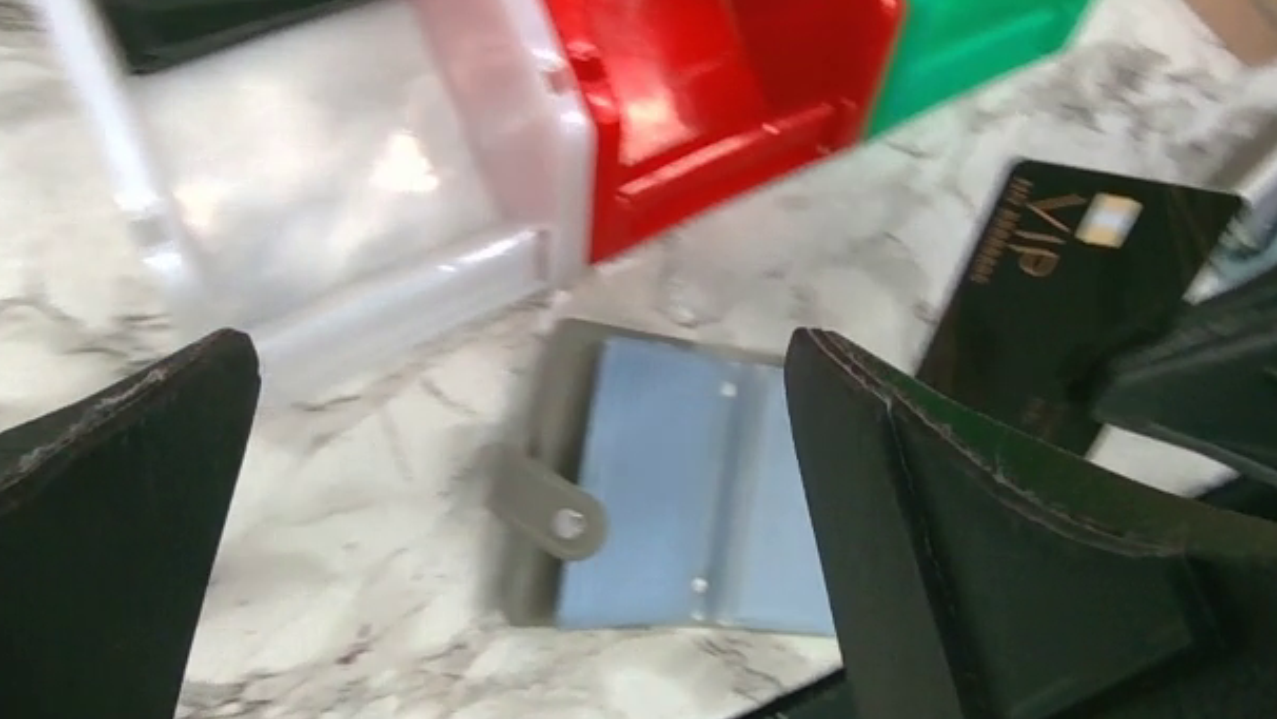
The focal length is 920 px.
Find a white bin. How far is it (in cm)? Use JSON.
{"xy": [352, 161], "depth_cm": 30.8}
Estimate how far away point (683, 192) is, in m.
0.309
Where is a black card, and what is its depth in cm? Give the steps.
Location: (1096, 239)
Endpoints: (980, 237), (1159, 330)
Apparent span = √((1159 − 980)² + (330 − 237)²) = 202 px
Real span ≈ 4.3 cm
Depth = focal length × real span ÷ apparent span = 920 × 4.3 ÷ 202 = 19.6 cm
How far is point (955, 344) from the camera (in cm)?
21.0
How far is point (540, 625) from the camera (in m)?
0.313
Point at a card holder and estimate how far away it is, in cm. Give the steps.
Location: (650, 507)
Endpoints: (660, 624), (665, 340)
Apparent span = √((665 − 660)² + (624 − 340)²) = 284 px
Real span ≈ 9.9 cm
Depth = focal length × real span ÷ apparent span = 920 × 9.9 ÷ 284 = 32.1 cm
